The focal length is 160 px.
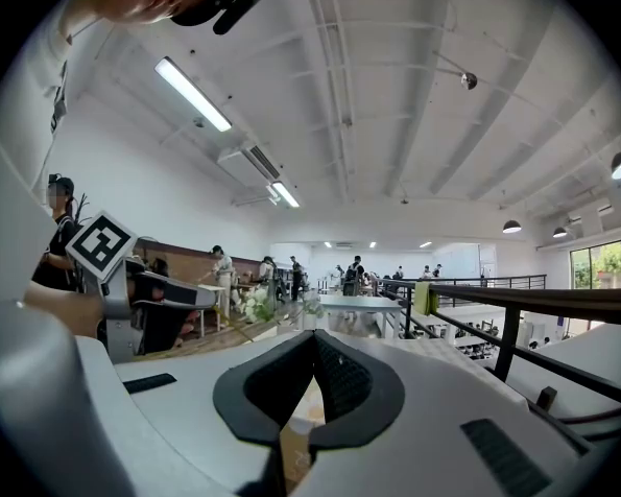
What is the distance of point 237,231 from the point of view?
3982 millimetres

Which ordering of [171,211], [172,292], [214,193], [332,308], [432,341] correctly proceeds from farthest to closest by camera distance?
1. [214,193]
2. [171,211]
3. [332,308]
4. [432,341]
5. [172,292]

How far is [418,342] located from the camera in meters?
0.639

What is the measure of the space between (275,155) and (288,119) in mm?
879

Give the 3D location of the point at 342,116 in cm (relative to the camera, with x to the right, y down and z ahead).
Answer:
(49.8, -208.3, 205.9)

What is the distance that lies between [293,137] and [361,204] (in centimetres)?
281.6

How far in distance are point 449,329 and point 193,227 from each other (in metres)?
6.673

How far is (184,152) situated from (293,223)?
353.5cm

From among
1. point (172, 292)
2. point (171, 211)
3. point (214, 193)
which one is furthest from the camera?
point (214, 193)

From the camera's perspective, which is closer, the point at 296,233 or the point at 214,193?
the point at 214,193

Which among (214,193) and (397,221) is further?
(397,221)

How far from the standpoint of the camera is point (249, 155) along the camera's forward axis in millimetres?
2145

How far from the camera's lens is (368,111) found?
1981 millimetres

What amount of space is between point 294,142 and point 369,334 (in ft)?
12.237

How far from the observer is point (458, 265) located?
3849mm

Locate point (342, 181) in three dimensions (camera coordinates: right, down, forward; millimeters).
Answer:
(763, -1605, 3569)

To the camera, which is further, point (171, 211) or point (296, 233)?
point (296, 233)

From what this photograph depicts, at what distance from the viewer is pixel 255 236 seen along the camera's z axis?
15.363 feet

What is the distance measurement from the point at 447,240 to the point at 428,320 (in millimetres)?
2513

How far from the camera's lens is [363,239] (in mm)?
4433

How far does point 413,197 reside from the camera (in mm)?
3961

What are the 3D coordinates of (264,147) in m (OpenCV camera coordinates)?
(-0.867, -1.904, 2.657)

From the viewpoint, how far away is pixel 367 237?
4.408 meters
